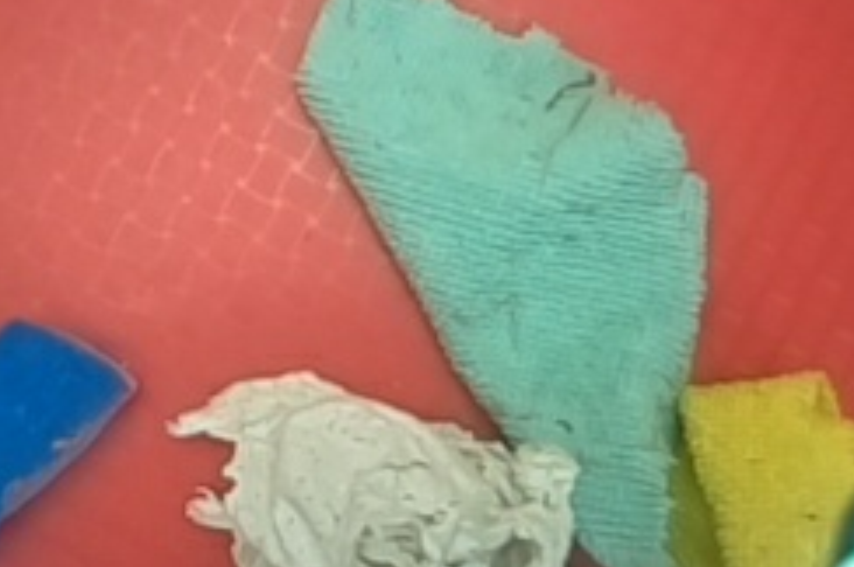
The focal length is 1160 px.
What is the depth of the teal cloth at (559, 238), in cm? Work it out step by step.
Actual span ≈ 5.9 cm
Opposite edges: (428, 313), (687, 166)
Span in the image = √((687 − 428)² + (313 − 166)²) = 298 px
Distance from the camera = focal length × actual span ÷ span in the image = 1160 × 5.9 ÷ 298 = 23.0 cm
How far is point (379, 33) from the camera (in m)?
0.232
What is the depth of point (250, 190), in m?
0.233
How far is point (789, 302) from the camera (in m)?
0.242
